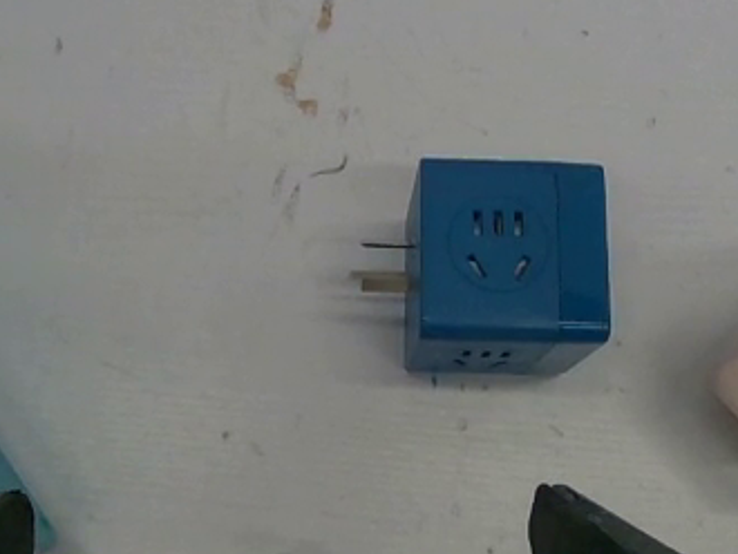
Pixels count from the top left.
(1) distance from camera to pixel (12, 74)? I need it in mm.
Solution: 347 mm.
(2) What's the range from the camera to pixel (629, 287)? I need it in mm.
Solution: 331 mm.
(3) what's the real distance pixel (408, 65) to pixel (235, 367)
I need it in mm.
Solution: 138 mm.
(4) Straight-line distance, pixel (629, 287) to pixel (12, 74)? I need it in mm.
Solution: 254 mm.
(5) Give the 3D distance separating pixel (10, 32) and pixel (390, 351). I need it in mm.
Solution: 200 mm.
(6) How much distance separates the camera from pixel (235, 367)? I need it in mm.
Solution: 316 mm.
